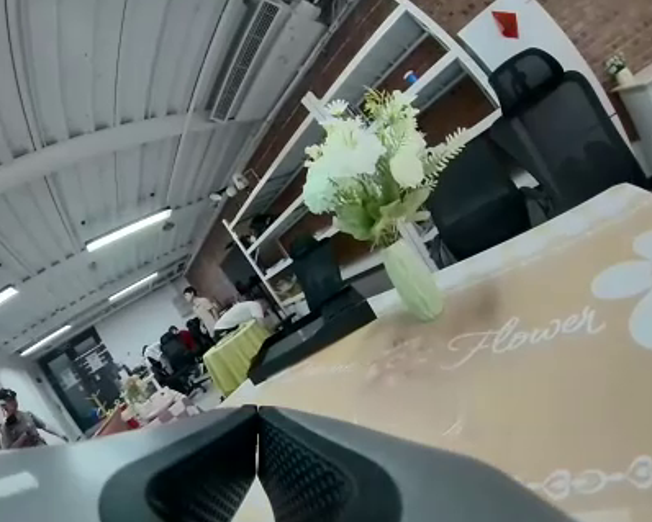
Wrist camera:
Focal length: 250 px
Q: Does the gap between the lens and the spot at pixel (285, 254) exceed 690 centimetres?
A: No.
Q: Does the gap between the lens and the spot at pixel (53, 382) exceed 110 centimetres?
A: Yes.
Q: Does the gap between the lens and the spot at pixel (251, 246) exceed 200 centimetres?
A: Yes.
